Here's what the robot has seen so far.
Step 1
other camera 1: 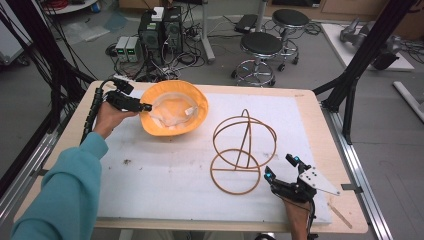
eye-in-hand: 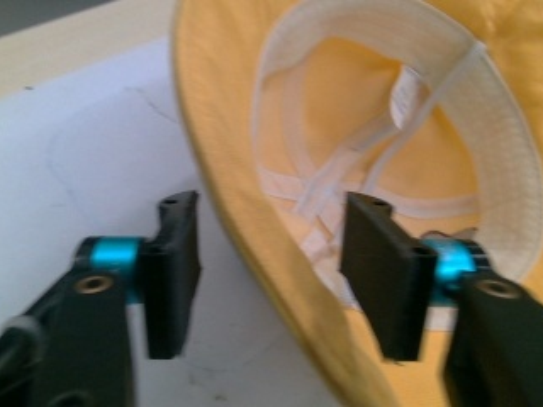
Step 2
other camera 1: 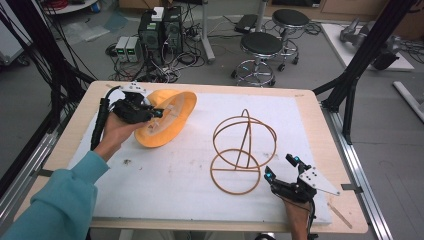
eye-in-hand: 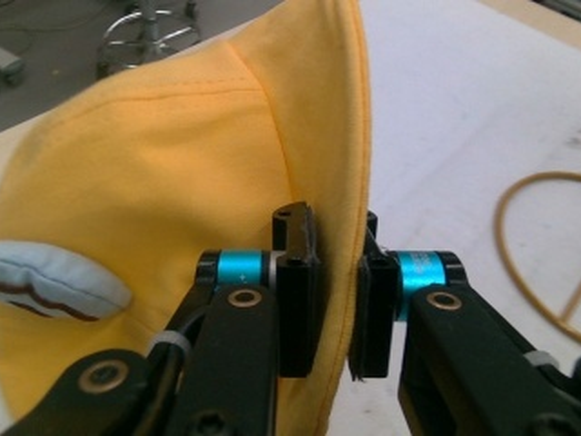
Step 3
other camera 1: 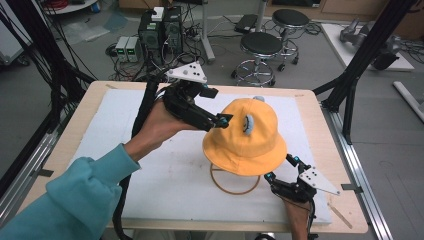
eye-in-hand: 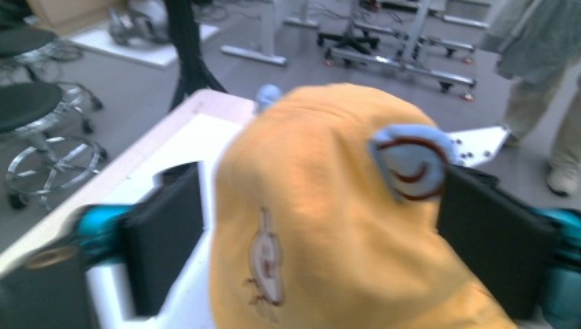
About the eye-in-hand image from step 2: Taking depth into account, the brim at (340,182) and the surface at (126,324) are 0.127 meters apart.
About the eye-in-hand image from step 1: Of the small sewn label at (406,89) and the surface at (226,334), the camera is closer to the surface at (226,334).
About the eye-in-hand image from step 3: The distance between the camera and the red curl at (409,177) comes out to 0.141 meters.
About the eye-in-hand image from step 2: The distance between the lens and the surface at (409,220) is 0.301 meters.
